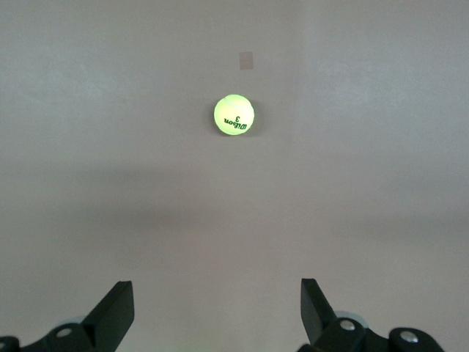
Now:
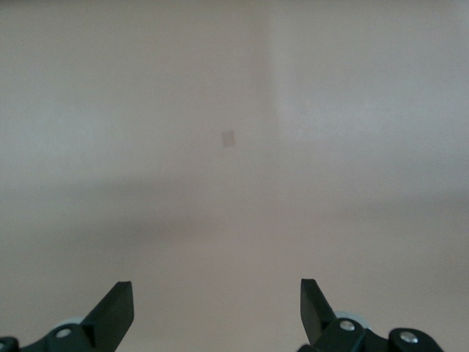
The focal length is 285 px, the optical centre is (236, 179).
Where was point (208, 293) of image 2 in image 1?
[207, 226]
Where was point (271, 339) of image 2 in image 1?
[267, 281]
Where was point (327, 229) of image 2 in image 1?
[340, 172]
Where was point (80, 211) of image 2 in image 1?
[80, 124]
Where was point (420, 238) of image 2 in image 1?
[437, 193]
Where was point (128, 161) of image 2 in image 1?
[136, 74]
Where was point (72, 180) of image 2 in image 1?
[74, 88]
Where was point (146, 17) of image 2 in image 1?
out of view
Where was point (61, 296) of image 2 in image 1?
[55, 213]
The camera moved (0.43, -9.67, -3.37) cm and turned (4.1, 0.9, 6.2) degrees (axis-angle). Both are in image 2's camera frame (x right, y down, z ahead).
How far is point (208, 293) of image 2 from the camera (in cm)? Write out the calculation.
Same point in image 1: (207, 226)
Lens distortion: small
Without the rotation = (207, 226) rotated by (-4.1, -0.9, -6.2) degrees = (208, 250)
Parallax in y = 250 - 293 = -43 px
Pixels from centre = 250 - 179 = 71 px
Depth = (focal length * move down - pixels from centre * move ahead) / parallax = (285 * (-9.67) - 71 * (-3.37)) / (-43) = (-2755.95 - (-239.27)) / (-43) = -2516.68 / (-43) = 58.5 cm
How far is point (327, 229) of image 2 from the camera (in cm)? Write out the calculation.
Same point in image 1: (340, 172)
Lens distortion: small
Without the rotation = (340, 172) rotated by (-4.1, -0.9, -6.2) degrees = (335, 181)
Parallax in y = 181 - 229 = -48 px
Pixels from centre = 181 - 179 = 2 px
Depth = (focal length * move down - pixels from centre * move ahead) / parallax = (285 * (-9.67) - 2 * (-3.37)) / (-48) = (-2755.95 - (-6.74)) / (-48) = -2749.21 / (-48) = 57.3 cm
